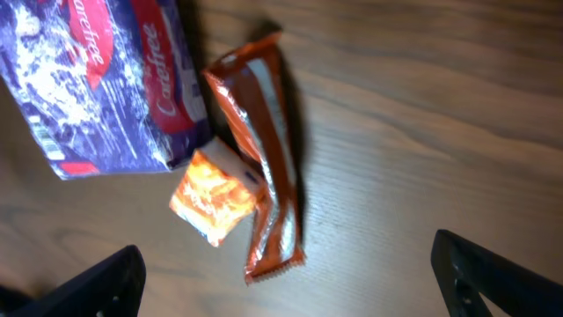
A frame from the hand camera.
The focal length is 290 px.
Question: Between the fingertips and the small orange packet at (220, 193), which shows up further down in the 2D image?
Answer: the fingertips

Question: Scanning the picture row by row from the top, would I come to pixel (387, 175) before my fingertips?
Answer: yes

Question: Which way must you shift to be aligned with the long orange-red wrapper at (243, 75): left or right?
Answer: left

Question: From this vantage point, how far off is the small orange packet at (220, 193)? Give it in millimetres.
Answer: 194

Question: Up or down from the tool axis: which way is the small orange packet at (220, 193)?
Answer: down

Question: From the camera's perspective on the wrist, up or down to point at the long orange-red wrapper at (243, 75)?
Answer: up

